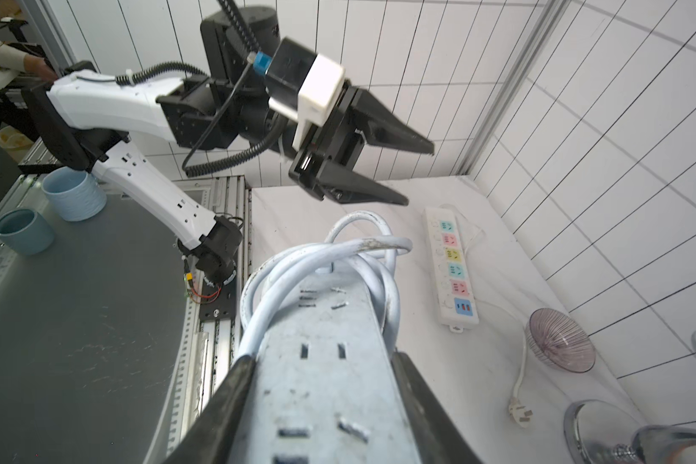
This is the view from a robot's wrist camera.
The real-world length of the power strip at (x=449, y=272) comes to approximately 304 mm.
